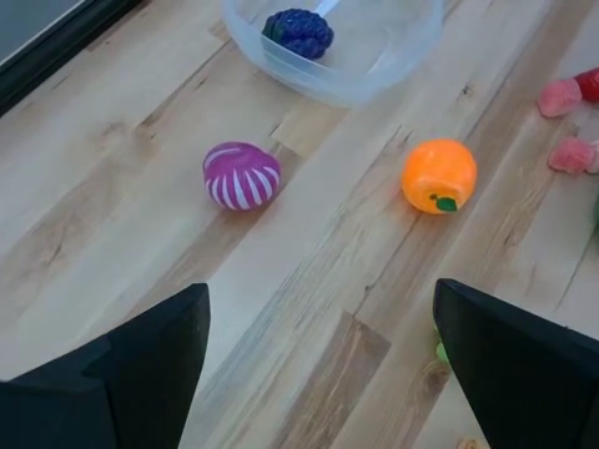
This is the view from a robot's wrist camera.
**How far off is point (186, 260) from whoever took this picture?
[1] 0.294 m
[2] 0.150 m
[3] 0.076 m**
1

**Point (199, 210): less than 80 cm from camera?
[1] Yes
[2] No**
1

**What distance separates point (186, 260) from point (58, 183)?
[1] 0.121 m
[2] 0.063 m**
1

